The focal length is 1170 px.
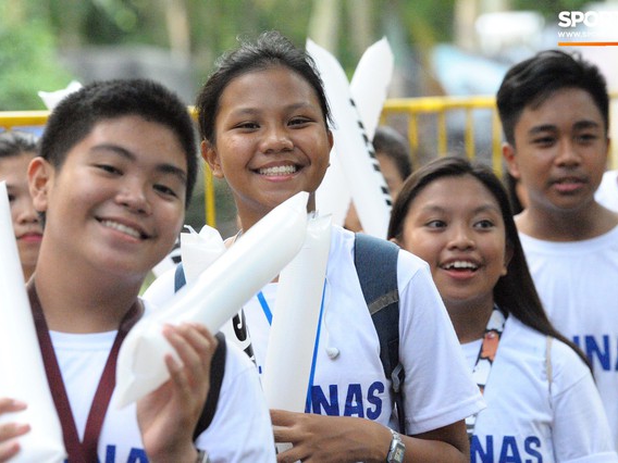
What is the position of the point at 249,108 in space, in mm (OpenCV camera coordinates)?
(-145, -303, 2879)

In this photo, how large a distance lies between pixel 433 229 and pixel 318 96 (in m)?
0.73

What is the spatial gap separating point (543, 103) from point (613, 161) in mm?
4420

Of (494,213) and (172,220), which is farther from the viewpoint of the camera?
(494,213)

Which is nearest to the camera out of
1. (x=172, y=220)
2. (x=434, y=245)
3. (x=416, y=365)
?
(x=172, y=220)

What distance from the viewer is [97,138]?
2.29 metres

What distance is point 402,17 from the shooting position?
24.9 meters

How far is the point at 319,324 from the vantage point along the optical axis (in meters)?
2.68

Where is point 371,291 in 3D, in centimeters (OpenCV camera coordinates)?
(14, 14, 268)

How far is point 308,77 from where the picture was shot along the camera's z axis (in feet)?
9.76

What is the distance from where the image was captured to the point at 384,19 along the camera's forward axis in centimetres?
2492

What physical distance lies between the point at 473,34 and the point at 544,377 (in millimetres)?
22417

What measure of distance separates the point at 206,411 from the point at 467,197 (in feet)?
5.29

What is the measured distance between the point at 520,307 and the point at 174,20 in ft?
79.6

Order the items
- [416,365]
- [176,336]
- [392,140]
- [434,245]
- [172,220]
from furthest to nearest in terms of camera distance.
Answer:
[392,140] → [434,245] → [416,365] → [172,220] → [176,336]

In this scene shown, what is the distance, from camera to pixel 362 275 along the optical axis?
2711 millimetres

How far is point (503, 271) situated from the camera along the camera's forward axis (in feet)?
11.7

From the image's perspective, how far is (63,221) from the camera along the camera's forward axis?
88.7 inches

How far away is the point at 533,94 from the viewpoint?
13.8 feet

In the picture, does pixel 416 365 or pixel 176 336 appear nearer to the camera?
pixel 176 336

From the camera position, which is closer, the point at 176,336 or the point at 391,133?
the point at 176,336

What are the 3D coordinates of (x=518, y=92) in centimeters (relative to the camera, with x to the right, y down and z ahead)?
(76, -50, 424)

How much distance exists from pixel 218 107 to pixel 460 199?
0.88m
